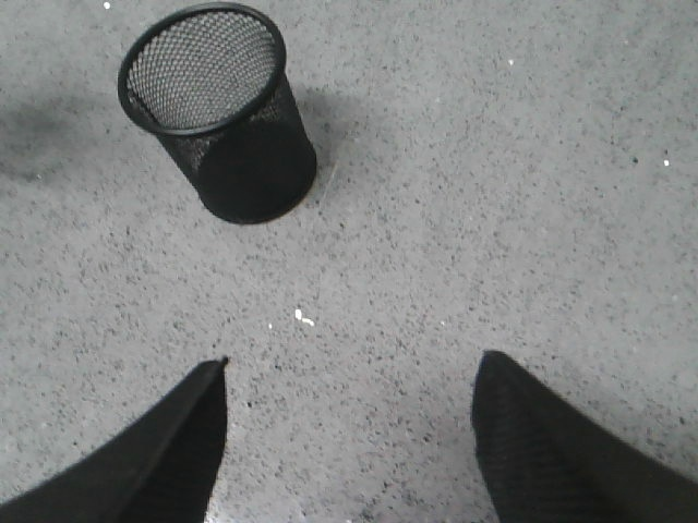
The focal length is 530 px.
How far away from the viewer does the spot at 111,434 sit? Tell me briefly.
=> The estimated depth of the spot at 111,434 from the camera is 0.296 m.
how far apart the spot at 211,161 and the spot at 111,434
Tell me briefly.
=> The distance of the spot at 211,161 from the spot at 111,434 is about 0.159 m.
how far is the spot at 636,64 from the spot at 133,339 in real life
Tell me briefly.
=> Straight-line distance, the spot at 133,339 to the spot at 636,64: 0.366 m.
